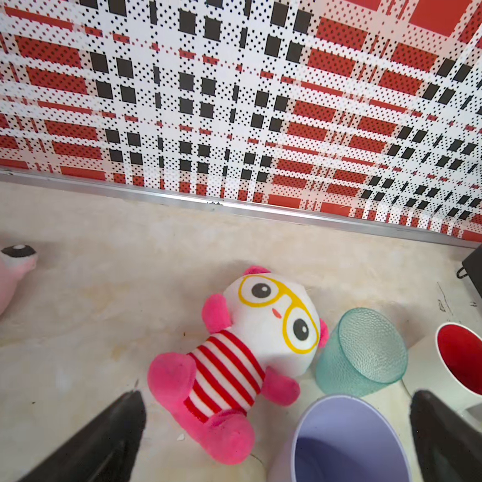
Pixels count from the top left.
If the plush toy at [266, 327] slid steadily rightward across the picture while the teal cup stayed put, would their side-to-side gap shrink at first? yes
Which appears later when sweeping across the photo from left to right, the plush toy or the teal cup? the teal cup
